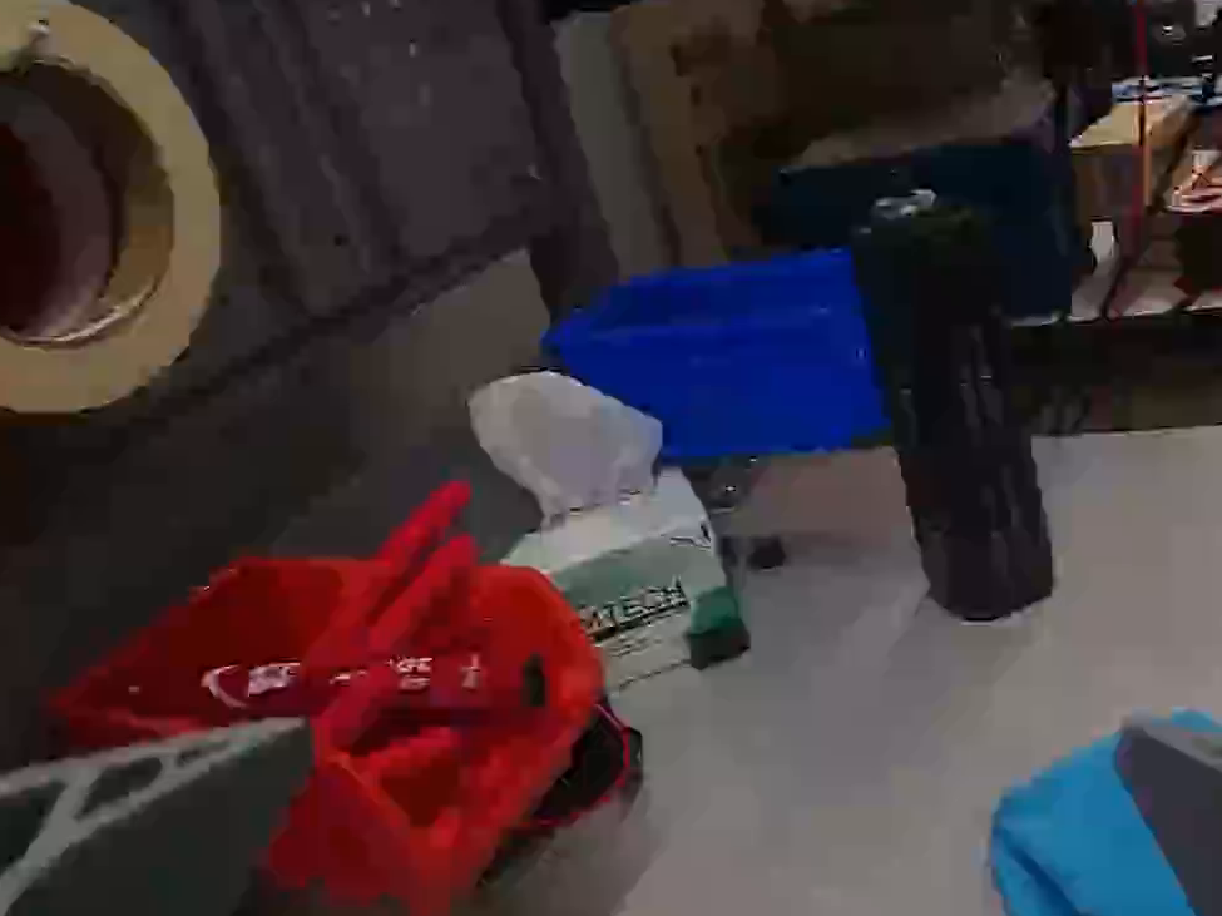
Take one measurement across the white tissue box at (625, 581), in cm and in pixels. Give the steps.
Real size ≈ 9.0 cm
Edge pixels: (594, 508), (664, 669)
Apparent size = sqrt((664 - 594)^2 + (669 - 508)^2) = 176 px
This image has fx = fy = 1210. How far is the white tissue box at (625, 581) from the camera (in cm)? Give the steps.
Depth = focal length * real size / apparent size = 1210 * 9.0 / 176 = 61.9 cm
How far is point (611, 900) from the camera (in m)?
0.476
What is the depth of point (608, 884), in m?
0.484
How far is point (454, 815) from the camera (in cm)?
35.5
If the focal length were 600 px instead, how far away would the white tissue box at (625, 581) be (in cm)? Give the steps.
Depth = focal length * real size / apparent size = 600 * 9.0 / 176 = 30.7 cm
